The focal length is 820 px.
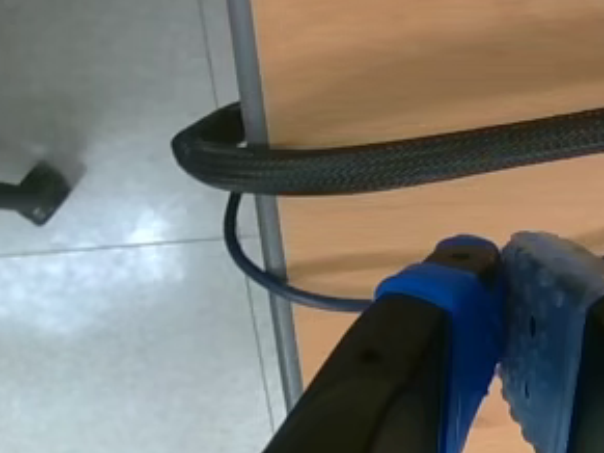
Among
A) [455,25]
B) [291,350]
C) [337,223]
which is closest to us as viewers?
[455,25]

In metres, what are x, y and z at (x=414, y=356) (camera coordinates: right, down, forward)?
(0.013, 0.015, 0.091)

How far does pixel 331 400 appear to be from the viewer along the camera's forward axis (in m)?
0.08

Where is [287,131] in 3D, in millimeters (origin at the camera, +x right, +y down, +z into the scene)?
(-4, -32, 283)

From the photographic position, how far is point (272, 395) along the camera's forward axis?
1.17m

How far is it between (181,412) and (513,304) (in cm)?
112.2

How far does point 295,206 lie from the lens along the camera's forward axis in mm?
294

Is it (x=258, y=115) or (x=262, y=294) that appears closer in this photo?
(x=258, y=115)

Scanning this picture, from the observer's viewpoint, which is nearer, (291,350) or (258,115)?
(258,115)

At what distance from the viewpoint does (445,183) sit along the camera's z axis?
0.29 m

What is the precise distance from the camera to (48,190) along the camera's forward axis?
1.04 m

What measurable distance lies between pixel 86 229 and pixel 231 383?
11.33 inches

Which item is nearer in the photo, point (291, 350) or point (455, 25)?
point (455, 25)

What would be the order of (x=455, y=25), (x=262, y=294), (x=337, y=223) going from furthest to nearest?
1. (x=262, y=294)
2. (x=337, y=223)
3. (x=455, y=25)

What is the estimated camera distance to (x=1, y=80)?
1023 millimetres

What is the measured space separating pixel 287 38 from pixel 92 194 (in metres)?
0.84

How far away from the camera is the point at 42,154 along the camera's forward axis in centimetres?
105.6

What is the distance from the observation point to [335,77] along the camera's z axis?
27.4cm

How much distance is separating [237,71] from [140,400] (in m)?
0.98

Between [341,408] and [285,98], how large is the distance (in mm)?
206

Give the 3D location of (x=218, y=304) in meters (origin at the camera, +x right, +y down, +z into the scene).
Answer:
(-0.107, 0.105, 1.119)

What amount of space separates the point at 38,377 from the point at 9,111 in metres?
0.38

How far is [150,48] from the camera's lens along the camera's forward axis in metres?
0.99
